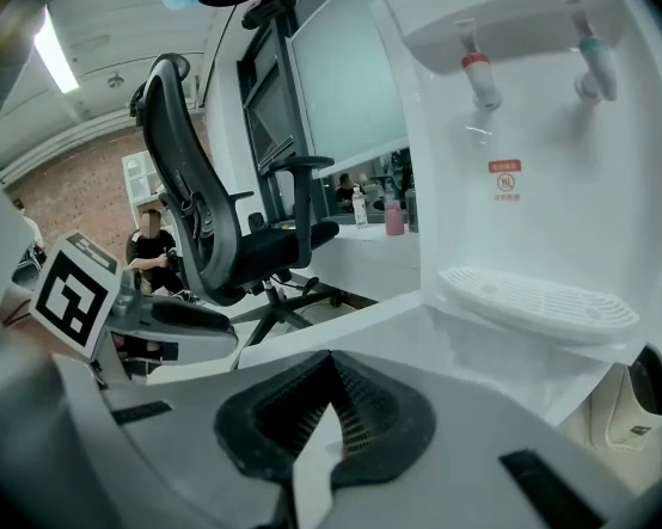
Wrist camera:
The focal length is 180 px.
### How much further away from here is pixel 354,296 than pixel 189,285?
42.2 centimeters

### Need the closer of the black office chair at pixel 228,222 and pixel 259,164 to the camera.
the black office chair at pixel 228,222

### Pixel 259,164 is how far from pixel 363,237?
166.5 centimeters

### When you look at this picture and think about how far things are from the camera, which would you say is nearer, pixel 178,239 or pixel 363,237?
pixel 178,239

### Roughly how far is the black office chair at pixel 228,222 from pixel 412,128 in the actual scene?
42.8 centimeters

### Pick the nearer of pixel 295,239 and pixel 412,128.
pixel 412,128

### Could you tell me how far apart pixel 354,296 and pixel 295,239 really are?
47.5 centimeters

